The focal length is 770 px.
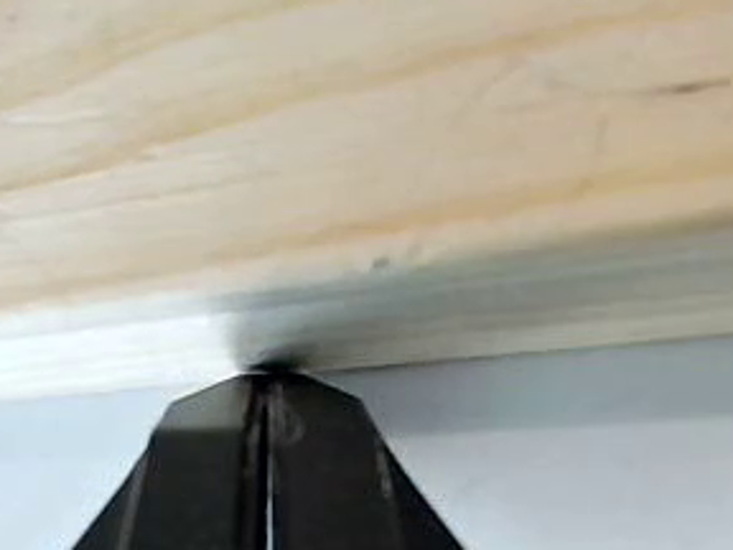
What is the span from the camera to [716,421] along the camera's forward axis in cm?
9.0

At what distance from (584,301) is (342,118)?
3.0cm

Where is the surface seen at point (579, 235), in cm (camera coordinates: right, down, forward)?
(1.7, -0.3, 6.8)

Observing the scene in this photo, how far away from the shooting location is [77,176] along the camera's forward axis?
8.6 centimetres

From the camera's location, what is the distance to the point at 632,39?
2.77 inches

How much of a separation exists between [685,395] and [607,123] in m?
0.04

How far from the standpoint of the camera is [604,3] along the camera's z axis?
72 mm

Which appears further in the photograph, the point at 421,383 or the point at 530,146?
the point at 421,383

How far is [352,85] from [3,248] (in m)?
0.04

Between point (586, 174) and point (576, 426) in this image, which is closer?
point (586, 174)

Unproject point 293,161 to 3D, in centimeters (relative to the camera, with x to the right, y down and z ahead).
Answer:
(-0.7, -1.1, 7.8)

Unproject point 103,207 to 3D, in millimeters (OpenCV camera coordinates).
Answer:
(-29, -8, 84)

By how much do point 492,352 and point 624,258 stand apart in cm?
2.5

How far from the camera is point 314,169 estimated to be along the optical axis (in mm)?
77

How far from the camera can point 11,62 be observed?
0.309 feet

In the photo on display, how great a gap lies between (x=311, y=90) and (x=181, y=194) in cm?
1.7

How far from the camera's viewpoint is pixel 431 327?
0.278 feet

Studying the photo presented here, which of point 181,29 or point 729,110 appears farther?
point 181,29

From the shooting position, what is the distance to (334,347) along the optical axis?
0.09 metres

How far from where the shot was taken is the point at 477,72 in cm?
7.4
